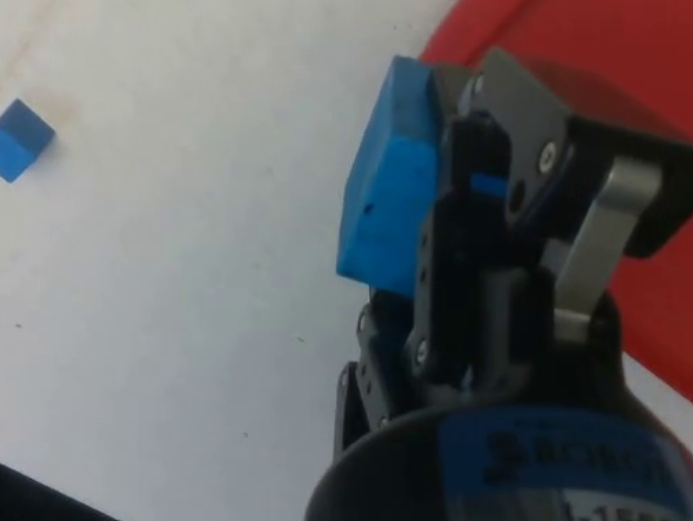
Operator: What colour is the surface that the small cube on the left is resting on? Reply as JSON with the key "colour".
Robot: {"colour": "white"}
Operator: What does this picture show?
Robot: It shows a black robot gripper with a blue block at its fingers, above a pale surface with another blue block and a large red object on it.
Operator: Is the spot at (178, 382) further back in the scene than the spot at (222, 101)? (Y/N)
Robot: Y
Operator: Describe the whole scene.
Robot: A black robotic gripper, seen from above, is in front of a pale surface with a blue block at its fingers. Another blue block lies on the surface to the left, and a large red object with a curved edge is at the upper right. A dark shape shows in the bottom left corner.
